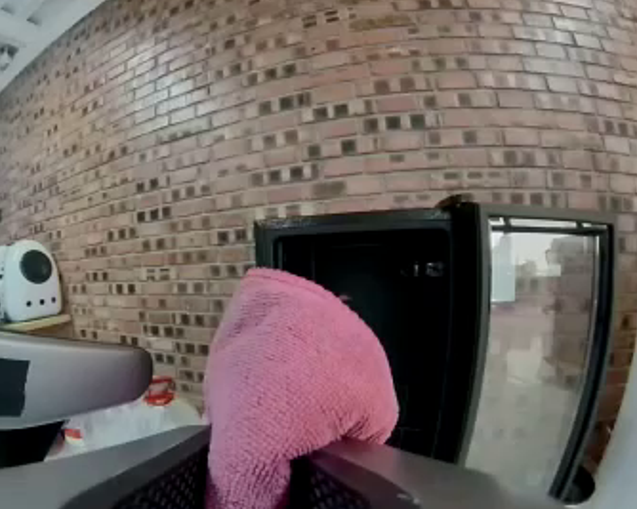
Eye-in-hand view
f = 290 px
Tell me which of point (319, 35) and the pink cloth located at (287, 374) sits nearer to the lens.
the pink cloth located at (287, 374)

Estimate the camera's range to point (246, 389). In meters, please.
approx. 0.083 meters

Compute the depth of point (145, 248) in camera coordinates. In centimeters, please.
approx. 104.0 centimeters

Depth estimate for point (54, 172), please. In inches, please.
approx. 44.9 inches

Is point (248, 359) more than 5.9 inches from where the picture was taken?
nope

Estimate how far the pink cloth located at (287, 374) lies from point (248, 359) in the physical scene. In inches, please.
approx. 0.6 inches

